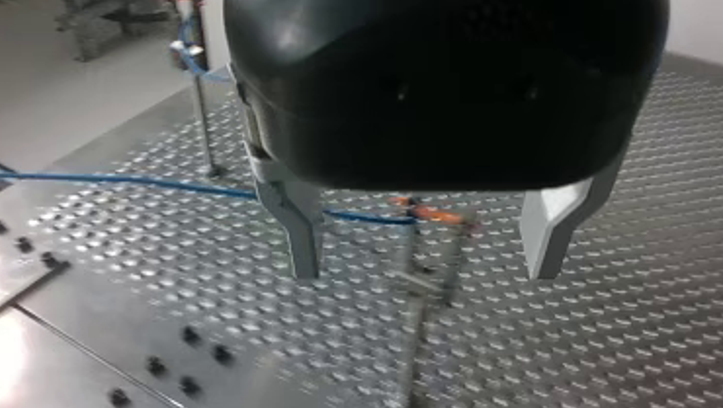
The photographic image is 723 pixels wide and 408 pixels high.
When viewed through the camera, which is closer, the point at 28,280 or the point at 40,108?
the point at 28,280

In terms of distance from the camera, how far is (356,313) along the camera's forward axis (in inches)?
17.27

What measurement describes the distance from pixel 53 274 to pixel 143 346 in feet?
0.355

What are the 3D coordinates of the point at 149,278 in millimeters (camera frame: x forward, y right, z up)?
(462, -163, -57)

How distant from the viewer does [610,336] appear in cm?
42.2

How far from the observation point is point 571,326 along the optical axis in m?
0.429

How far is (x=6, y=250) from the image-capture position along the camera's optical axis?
1.571ft

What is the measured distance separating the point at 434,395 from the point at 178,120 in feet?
1.340

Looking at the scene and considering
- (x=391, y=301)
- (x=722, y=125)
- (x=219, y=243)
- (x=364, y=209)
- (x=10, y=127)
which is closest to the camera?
(x=391, y=301)

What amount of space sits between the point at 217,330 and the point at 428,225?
0.197m

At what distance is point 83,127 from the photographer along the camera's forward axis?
1.877 m

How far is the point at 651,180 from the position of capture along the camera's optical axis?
562mm

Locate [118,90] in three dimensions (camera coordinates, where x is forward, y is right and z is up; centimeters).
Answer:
(204.8, -81.6, 37.9)

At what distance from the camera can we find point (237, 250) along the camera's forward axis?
1.597 feet

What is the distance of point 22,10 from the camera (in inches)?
99.88

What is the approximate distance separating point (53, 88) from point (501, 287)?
6.608 feet

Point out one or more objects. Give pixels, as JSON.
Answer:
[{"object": "cable", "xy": [106, 180]}, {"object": "orange clip", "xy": [428, 213]}]

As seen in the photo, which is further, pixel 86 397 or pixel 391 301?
pixel 391 301
